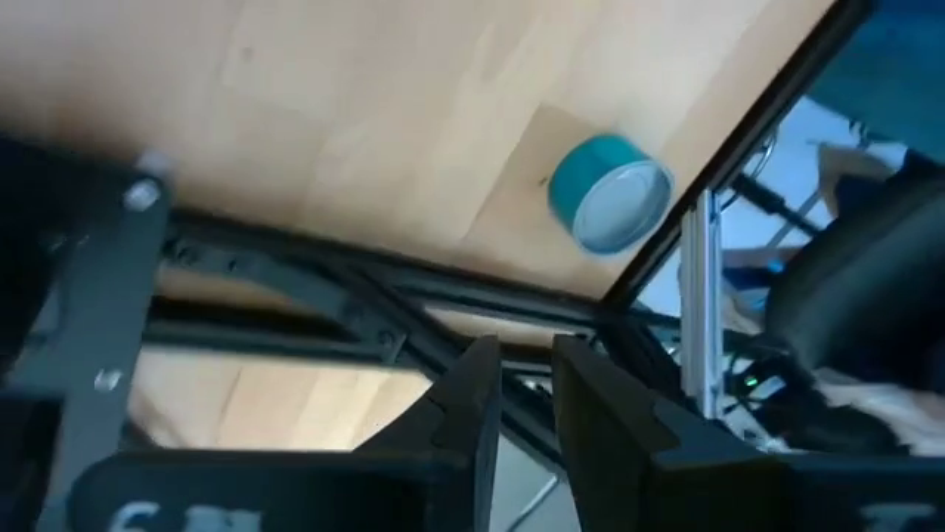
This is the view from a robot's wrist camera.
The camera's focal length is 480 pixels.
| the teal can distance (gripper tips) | 7 in |
